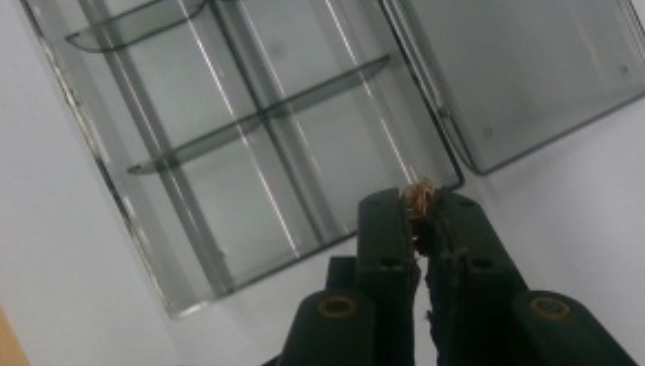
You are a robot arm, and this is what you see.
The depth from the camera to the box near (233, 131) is 22.9 cm.
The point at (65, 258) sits 22.9 cm from the camera.
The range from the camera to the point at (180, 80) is 23.0 cm.
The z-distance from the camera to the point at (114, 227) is 22.9 cm.
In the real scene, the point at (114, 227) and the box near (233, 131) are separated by 7.0 cm, point to point.
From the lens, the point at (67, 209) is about 23.0 cm away.
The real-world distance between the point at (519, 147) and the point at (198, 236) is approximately 15.9 cm.
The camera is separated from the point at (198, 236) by 22.7 cm.
